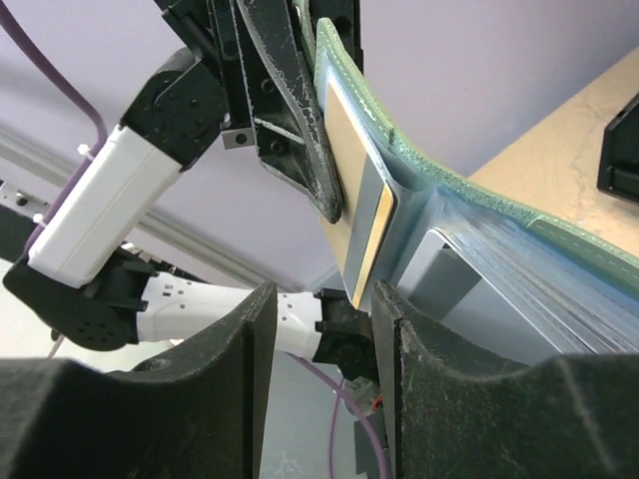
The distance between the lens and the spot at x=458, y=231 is 4 inches.
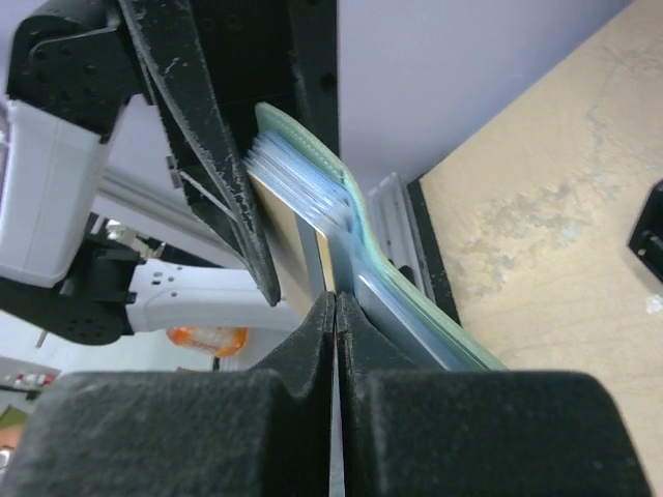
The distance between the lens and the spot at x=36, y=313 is 14 inches.
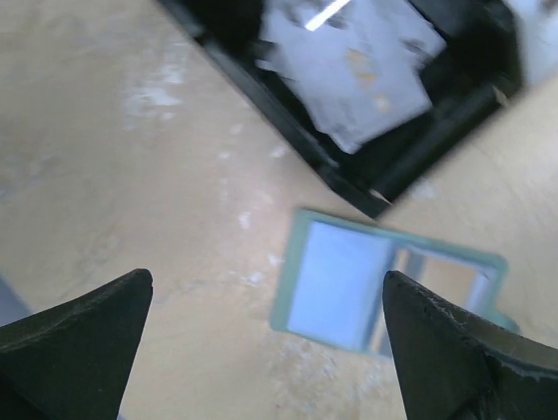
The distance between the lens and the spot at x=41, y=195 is 13 inches.
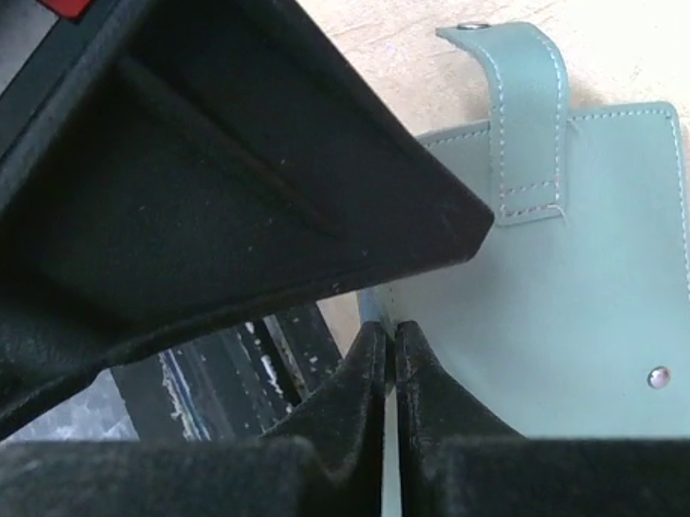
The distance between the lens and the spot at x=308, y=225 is 4 inches.
